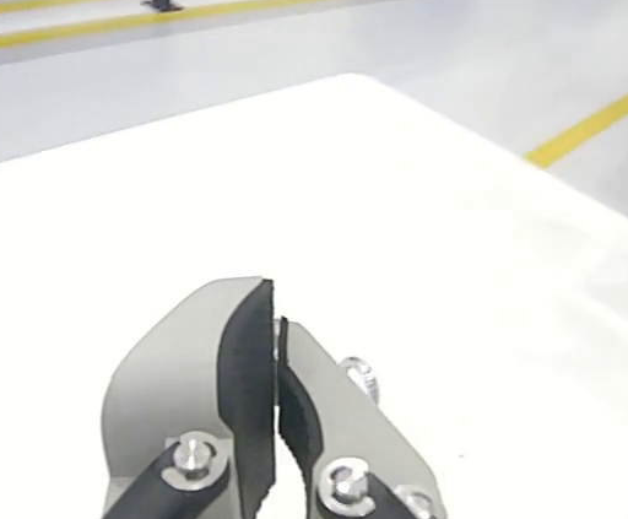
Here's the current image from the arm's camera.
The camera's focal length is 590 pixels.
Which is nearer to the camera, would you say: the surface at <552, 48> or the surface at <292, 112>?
The surface at <292, 112> is in front.
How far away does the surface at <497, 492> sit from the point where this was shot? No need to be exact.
It's roughly 347 mm from the lens.
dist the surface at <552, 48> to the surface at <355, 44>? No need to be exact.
Around 1318 mm, point to point.
